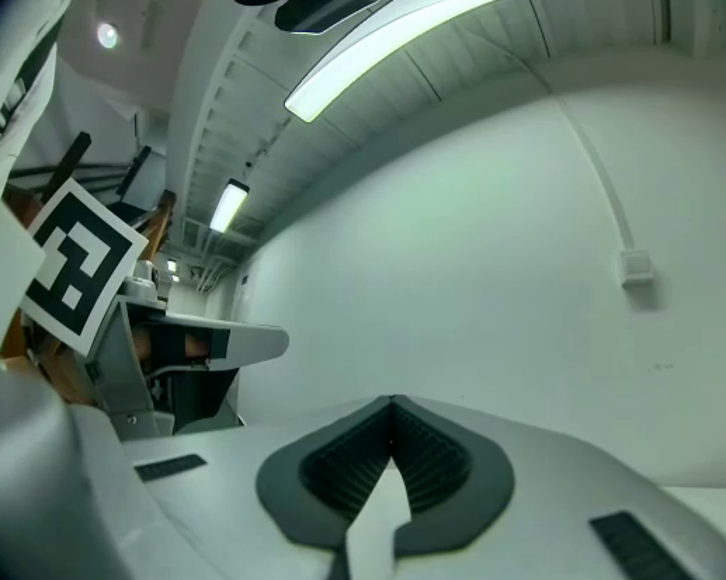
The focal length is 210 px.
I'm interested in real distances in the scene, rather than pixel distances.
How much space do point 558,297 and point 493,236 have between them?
29.1cm

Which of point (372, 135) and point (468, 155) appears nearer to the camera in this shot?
point (468, 155)

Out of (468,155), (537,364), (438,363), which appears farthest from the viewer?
(468,155)

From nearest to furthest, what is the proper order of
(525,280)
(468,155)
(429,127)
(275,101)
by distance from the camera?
(525,280), (468,155), (429,127), (275,101)

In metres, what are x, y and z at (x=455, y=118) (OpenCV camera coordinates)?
(0.471, -0.928, 0.890)

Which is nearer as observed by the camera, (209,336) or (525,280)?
(209,336)

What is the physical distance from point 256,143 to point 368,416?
2.18 m

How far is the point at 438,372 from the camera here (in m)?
0.66

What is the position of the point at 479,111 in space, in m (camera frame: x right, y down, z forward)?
(0.561, -0.913, 0.787)

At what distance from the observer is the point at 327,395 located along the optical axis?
1.04 meters

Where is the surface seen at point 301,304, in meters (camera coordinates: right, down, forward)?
(-0.432, 0.098, 1.478)

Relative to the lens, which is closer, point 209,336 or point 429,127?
point 209,336

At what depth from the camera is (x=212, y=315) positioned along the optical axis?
4395 mm

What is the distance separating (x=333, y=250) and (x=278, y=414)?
1.22m

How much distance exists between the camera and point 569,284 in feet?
1.42

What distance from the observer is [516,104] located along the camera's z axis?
2.114ft

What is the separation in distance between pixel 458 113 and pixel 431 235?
78.1cm

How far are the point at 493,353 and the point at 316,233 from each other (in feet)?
4.65

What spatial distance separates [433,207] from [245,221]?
2.83 m

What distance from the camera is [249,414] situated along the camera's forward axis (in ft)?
5.97

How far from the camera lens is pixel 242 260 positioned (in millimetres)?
3495

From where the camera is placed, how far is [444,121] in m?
0.95

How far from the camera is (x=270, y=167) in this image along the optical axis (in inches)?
71.63
